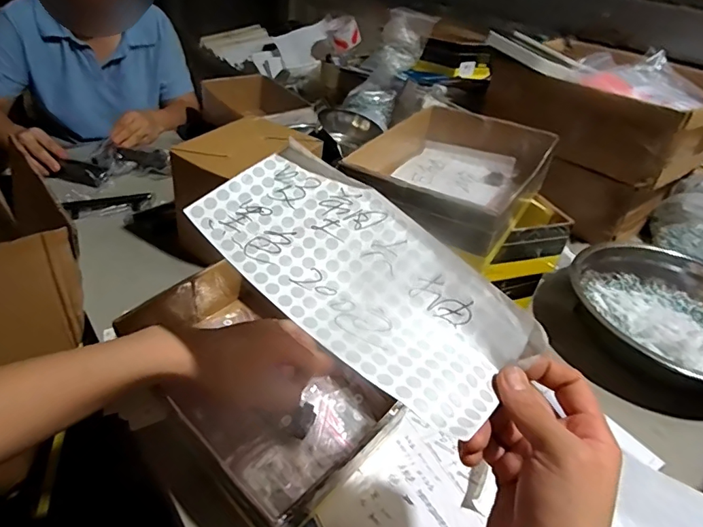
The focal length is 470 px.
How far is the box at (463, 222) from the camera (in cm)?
56.2
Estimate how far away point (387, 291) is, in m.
0.319
